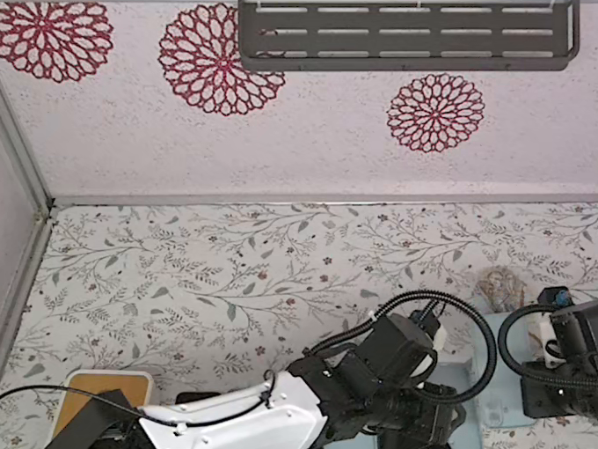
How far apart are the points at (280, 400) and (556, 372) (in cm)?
33.4
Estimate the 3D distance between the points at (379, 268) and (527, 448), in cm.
37.7
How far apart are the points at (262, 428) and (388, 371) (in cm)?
17.2
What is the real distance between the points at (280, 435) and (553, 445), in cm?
52.5
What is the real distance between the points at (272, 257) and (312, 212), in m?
0.13
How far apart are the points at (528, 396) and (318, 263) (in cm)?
49.1
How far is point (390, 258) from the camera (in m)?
1.16
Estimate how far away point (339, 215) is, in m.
1.22
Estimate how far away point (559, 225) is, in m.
1.21
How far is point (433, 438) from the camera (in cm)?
73.8
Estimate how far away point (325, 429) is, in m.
0.62
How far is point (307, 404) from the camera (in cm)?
59.8
